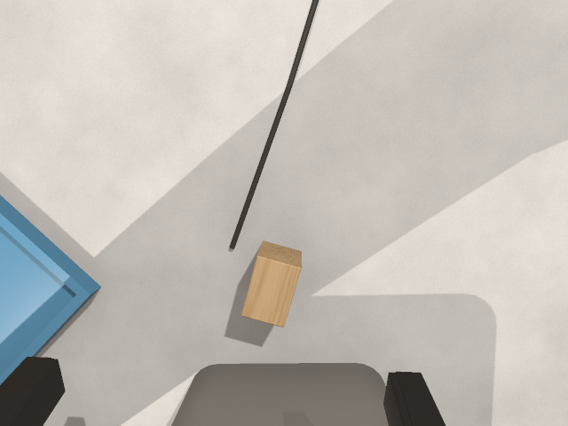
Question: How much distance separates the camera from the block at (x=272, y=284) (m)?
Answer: 0.197

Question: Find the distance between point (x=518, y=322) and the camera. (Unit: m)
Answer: 0.226

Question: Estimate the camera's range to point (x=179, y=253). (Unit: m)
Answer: 0.229

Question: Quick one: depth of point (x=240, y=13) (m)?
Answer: 0.207

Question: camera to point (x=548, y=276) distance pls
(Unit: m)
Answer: 0.221

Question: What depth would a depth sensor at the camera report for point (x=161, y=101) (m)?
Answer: 0.216

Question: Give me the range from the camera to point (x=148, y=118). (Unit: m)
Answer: 0.218

